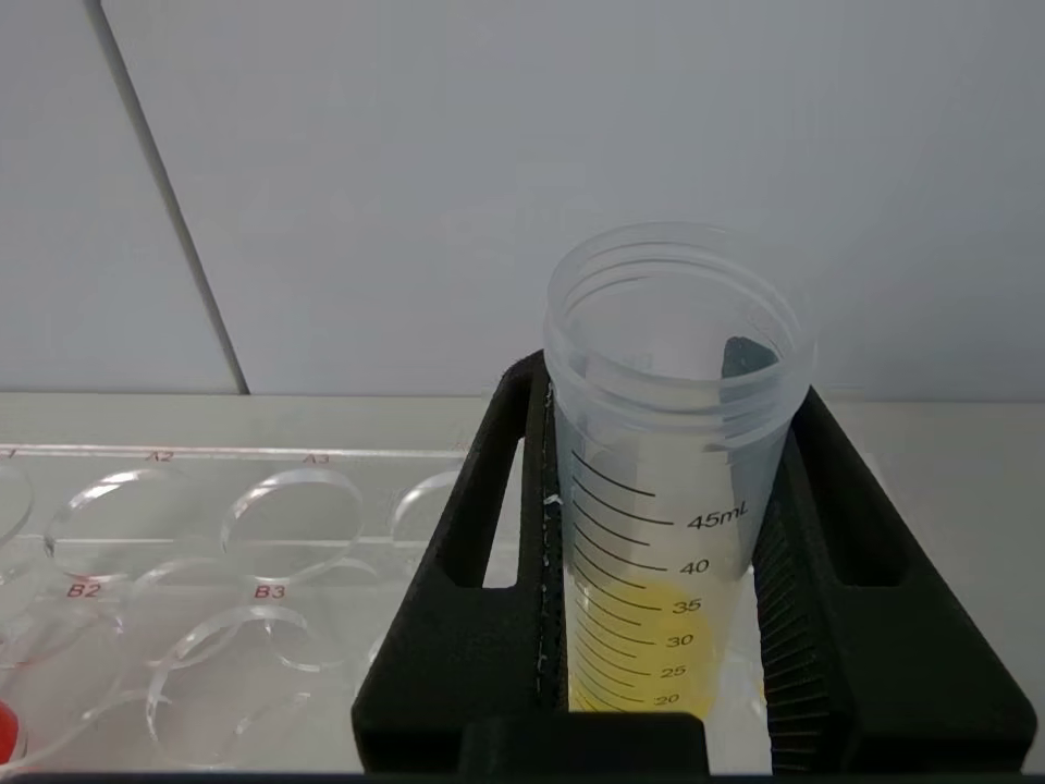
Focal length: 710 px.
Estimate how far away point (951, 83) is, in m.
0.217
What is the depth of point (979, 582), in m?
0.239
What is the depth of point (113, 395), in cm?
28.9
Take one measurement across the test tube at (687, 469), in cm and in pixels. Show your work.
Real span ≈ 3.5 cm
Opposite edges: (558, 469), (775, 469)
Span in the image = 775 - 558 = 217 px
